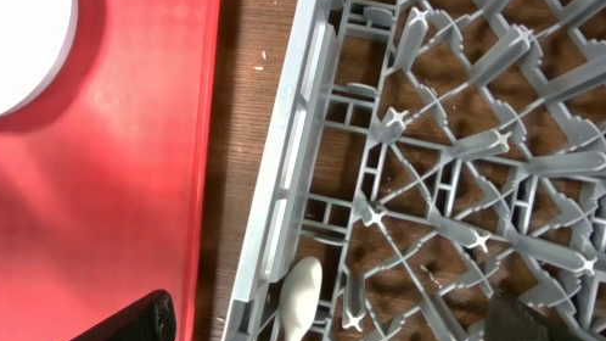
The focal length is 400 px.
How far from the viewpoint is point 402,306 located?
0.281 metres

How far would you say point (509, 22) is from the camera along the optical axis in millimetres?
271

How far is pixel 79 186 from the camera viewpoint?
318mm

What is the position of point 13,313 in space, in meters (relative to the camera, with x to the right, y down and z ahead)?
(-0.225, 0.112, 0.323)

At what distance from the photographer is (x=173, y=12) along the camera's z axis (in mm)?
312

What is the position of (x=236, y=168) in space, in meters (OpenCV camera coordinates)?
(-0.049, -0.001, 0.302)

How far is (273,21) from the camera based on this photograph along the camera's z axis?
302mm

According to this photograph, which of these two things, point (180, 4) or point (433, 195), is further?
point (180, 4)

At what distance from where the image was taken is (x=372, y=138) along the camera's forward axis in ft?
0.886

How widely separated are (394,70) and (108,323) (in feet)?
0.788

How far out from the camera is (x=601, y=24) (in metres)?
0.260

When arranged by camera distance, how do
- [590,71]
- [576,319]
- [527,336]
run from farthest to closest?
1. [576,319]
2. [590,71]
3. [527,336]

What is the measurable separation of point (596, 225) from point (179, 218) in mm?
297

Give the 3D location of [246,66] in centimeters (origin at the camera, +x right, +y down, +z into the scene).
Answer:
(-4.3, -8.0, 30.4)

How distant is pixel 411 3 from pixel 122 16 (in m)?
0.224

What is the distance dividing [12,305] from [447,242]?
33.7 centimetres

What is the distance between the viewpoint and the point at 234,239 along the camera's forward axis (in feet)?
0.985

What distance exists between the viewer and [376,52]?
288 millimetres

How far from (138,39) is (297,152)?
178mm

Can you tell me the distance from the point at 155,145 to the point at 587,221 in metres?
0.310

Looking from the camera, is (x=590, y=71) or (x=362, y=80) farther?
(x=362, y=80)

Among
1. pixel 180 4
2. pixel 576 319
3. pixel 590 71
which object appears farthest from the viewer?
pixel 180 4
